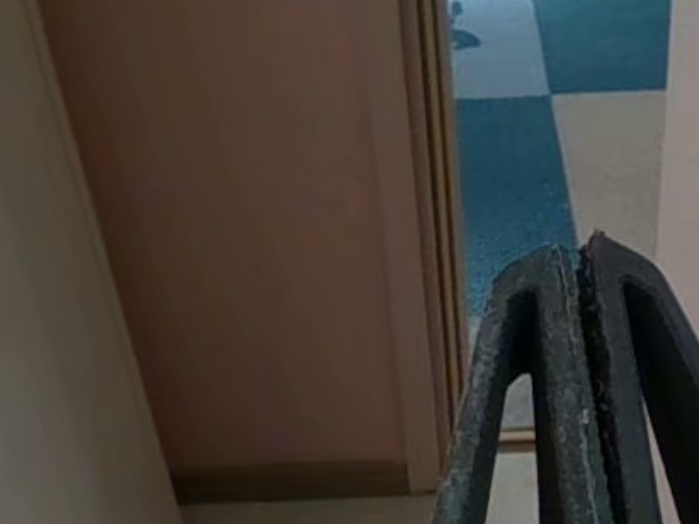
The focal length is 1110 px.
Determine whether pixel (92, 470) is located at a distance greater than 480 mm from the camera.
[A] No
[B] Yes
B
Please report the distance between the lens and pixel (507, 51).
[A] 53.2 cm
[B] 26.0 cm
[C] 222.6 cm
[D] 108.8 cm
C
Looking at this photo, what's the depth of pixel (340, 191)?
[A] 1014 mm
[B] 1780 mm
A
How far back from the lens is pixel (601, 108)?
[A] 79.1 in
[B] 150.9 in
A
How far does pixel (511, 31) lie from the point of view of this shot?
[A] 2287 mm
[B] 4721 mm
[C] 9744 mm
A
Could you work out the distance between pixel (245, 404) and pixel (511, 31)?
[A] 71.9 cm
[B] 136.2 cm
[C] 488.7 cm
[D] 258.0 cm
B
